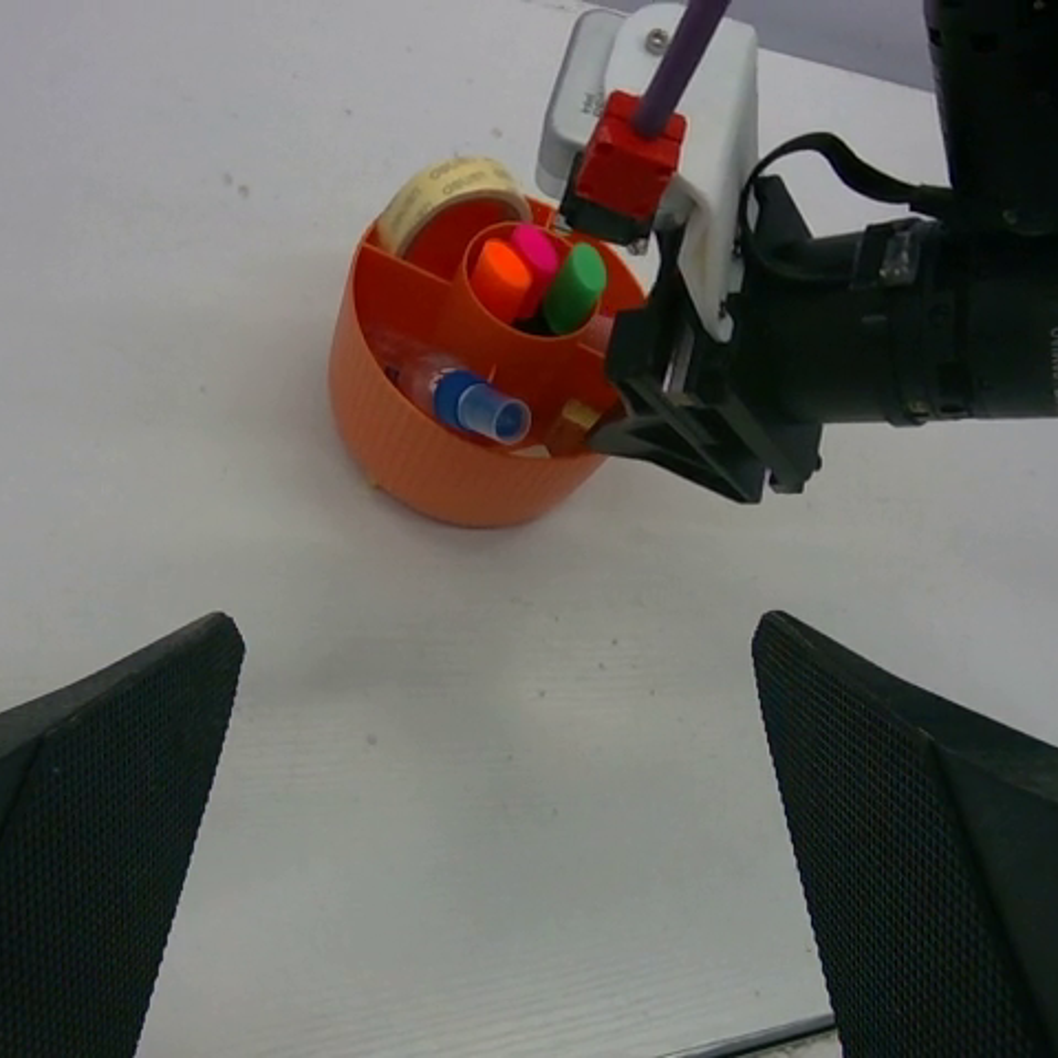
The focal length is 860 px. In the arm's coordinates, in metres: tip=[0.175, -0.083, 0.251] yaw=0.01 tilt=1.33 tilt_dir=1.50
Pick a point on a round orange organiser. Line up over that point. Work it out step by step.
Round orange organiser: at (411, 307)
Going straight down, the gripper lands at: (317, 854)
Gap right in the image ~ 0.008 m
Gap up in the image ~ 0.224 m
Image right, in the arm's axes = (cos(yaw), sin(yaw)) = (cos(0.01), sin(0.01)) = (1.000, 0.010)
Image up, in the arm's axes = (-sin(yaw), cos(yaw)) = (-0.010, 1.000)
Move = gap right * image right + gap up * image up = 0.008 * (1.000, 0.010) + 0.224 * (-0.010, 1.000) = (0.006, 0.224) m
New position = tip + move = (0.175, -0.083) + (0.006, 0.224) = (0.181, 0.141) m
Length of the move = sqrt(0.006**2 + 0.224**2) = 0.224 m
Lined up before moving (within 0.02 m)? 0.224 >= 0.02, so no
